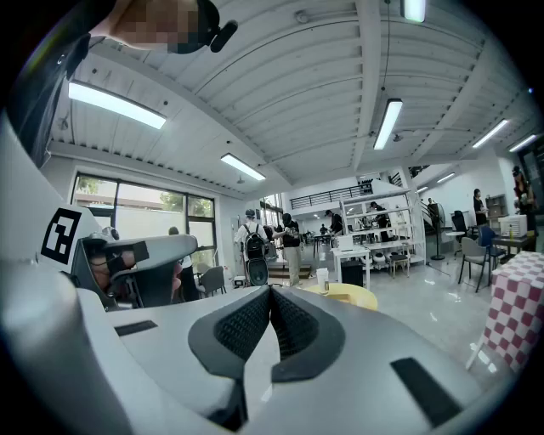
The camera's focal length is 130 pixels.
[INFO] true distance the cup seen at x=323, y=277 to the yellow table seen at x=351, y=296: 0.25 m.
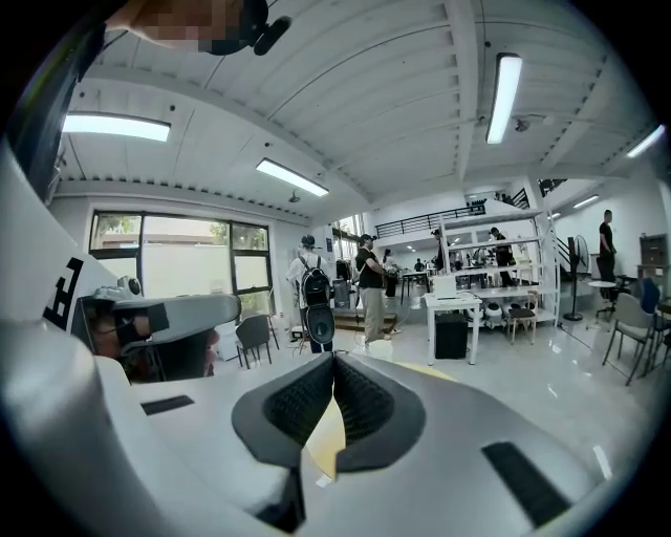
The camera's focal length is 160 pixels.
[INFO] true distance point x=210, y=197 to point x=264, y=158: 1.68 m.
